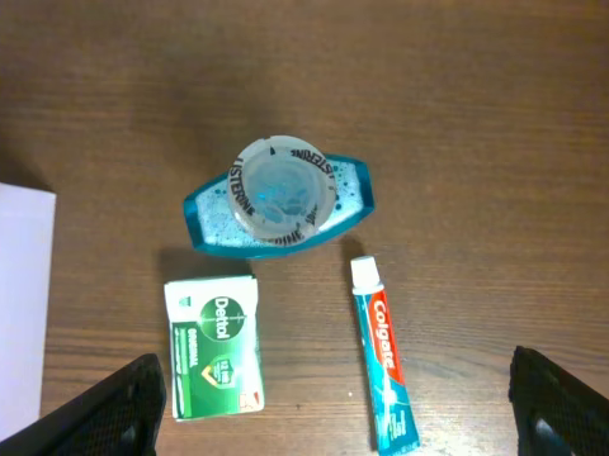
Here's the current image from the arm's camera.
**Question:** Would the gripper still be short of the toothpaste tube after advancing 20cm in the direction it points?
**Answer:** No.

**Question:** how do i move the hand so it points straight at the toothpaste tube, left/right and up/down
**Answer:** 4.3cm to the right; 14.1cm down.

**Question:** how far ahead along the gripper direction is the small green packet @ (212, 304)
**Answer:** Approx. 14.3cm.

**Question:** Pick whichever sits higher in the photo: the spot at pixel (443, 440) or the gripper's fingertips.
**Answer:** The gripper's fingertips.

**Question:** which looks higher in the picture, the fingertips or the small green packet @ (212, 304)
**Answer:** The small green packet @ (212, 304).

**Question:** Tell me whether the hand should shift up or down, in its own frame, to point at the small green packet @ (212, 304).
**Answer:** Down.

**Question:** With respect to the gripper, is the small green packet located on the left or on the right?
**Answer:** Left.

